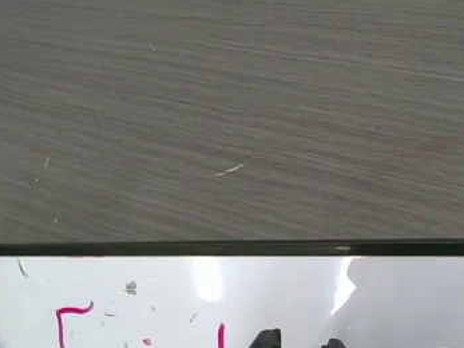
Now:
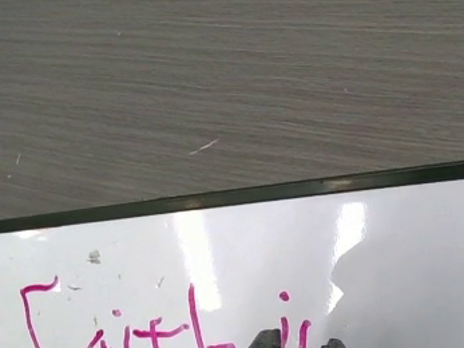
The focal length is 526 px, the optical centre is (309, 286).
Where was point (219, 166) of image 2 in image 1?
[244, 190]
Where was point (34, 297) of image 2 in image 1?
[68, 319]
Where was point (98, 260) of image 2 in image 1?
[134, 291]
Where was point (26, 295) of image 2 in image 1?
[61, 315]
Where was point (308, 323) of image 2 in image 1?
out of view
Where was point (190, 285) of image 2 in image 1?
[220, 324]
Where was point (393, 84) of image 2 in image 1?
[418, 127]
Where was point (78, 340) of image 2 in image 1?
out of view
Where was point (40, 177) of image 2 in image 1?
[67, 183]
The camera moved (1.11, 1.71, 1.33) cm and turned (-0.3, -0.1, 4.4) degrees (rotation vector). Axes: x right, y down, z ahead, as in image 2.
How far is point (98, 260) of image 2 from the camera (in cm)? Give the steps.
In image 1: (134, 291)
Lens distortion: small
Without the rotation = (134, 291) rotated by (0.3, 0.1, -4.4) degrees = (136, 302)
Disparity in y = 302 − 260 = 42 px
Pixels from centre = 302 − 286 = 16 px
Depth = (focal length × move down − pixels from centre × move ahead) ÷ disparity = (526 × 1.71 − 16 × 1.33) ÷ 42 = (899.46 − 21.28) ÷ 42 = 878.18 ÷ 42 = 20.9 cm
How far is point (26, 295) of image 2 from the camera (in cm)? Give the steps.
In image 1: (61, 315)
Lens distortion: small
Without the rotation = (61, 315) rotated by (0.3, 0.1, -4.4) degrees = (65, 331)
Disparity in x = 65 − 26 = 39 px
Pixels from centre = 65 − 309 = -244 px
Depth = (focal length × move right − pixels from centre × move ahead) ÷ disparity = (526 × 1.11 − (-244) × 1.33) ÷ 39 = (583.86 − (-324.52)) ÷ 39 = 908.38 ÷ 39 = 23.3 cm
